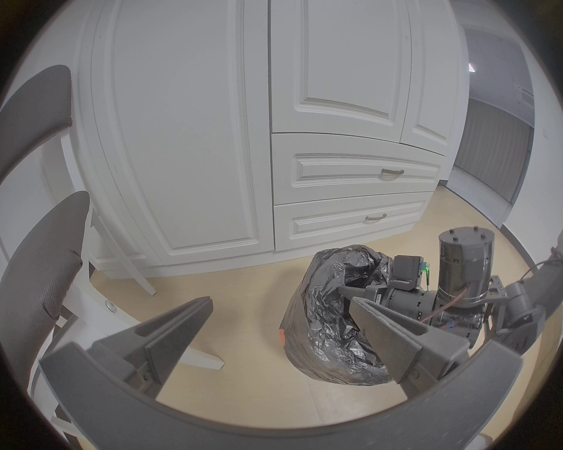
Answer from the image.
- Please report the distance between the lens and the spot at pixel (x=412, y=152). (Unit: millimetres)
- approximately 386 millimetres
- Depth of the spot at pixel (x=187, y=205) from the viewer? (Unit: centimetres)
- approximately 34.7 centimetres
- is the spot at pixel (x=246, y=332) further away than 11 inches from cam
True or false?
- true
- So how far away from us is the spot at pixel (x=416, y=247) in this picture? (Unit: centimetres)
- approximately 61.6 centimetres
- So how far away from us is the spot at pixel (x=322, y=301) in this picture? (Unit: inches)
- approximately 8.9 inches
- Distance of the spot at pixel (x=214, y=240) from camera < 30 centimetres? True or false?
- false
